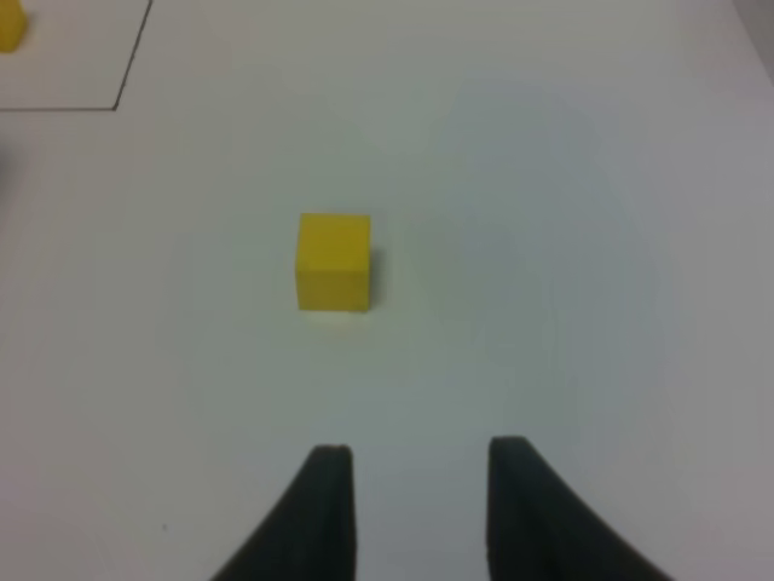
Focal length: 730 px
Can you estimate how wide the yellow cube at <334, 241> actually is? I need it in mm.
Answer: 39 mm
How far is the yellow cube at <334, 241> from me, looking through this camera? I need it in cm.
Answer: 40.1 cm
